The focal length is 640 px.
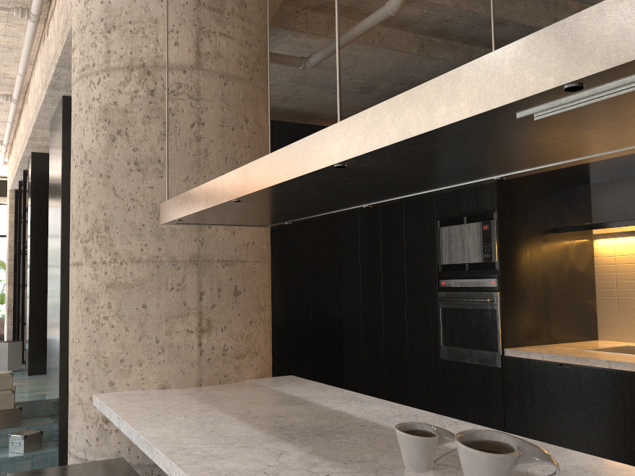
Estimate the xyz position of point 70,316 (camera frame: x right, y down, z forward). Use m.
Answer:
(-1.27, 0.41, 3.31)

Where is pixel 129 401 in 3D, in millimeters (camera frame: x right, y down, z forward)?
(-796, 692, 2725)

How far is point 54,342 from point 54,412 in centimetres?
59

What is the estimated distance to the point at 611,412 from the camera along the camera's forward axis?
367cm

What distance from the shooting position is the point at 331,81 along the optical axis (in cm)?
550

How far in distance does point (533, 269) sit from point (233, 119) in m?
2.58

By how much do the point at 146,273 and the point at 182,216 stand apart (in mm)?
679

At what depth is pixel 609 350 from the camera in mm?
4364

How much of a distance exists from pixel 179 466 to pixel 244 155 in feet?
6.24

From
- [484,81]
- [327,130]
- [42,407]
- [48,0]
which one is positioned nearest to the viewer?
[484,81]

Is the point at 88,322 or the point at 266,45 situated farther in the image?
the point at 266,45

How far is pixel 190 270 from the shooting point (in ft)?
10.1

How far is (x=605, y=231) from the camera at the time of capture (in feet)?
15.3

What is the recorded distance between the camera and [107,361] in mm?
3060

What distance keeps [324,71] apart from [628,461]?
3.53 meters

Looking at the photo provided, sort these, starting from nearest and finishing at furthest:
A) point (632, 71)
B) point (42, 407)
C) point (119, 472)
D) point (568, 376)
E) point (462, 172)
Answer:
point (632, 71) → point (462, 172) → point (119, 472) → point (568, 376) → point (42, 407)

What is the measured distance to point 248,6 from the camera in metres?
3.40

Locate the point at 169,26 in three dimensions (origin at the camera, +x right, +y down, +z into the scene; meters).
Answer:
(-0.73, -1.04, 3.15)

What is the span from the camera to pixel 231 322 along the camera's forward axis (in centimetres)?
318

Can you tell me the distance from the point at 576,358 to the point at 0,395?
4.42m

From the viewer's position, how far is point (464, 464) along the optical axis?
141cm

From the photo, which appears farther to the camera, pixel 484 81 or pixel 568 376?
pixel 568 376

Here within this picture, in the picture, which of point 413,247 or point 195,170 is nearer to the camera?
point 195,170
